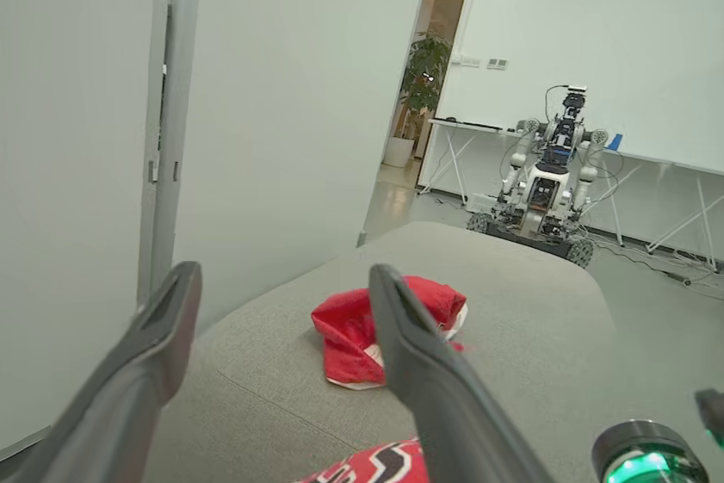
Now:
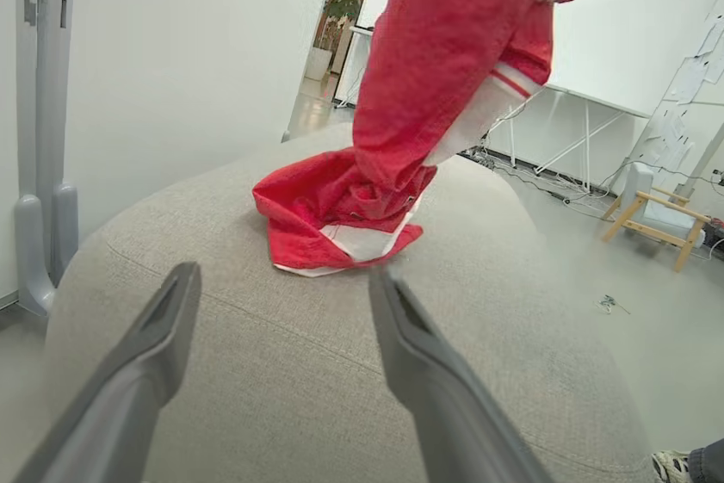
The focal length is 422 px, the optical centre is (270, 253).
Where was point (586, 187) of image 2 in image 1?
[712, 264]
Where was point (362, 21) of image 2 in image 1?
[440, 113]
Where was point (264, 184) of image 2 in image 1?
[321, 309]
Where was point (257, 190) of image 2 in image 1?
[315, 314]
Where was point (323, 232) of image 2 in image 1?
[367, 351]
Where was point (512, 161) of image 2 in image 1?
[619, 239]
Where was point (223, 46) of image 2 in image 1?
[300, 169]
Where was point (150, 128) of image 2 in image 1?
[238, 243]
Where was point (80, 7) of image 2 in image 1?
[186, 164]
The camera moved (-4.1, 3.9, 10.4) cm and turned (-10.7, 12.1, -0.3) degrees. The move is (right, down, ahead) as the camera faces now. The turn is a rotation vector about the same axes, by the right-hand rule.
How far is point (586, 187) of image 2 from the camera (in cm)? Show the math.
Match in image 1: (712, 264)
Lens distortion: too large to triangulate
Estimated depth ≈ 339.0 cm
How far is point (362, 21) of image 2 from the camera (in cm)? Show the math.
Match in image 1: (440, 113)
Lens distortion: small
With the camera's turn undone = (440, 113) rotated by (10.7, -12.1, 0.3) degrees = (353, 31)
Shift in y = 31 - 21 = 10 px
Pixels from centre = 31 - 253 = -222 px
Depth = (focal length × move down - pixels from centre × move ahead) / shift = (422 × 3.9 - (-222) × 10.4) / 10 = (1645.8 - (-2308.8)) / 10 = 3954.6 / 10 = 395.5 cm
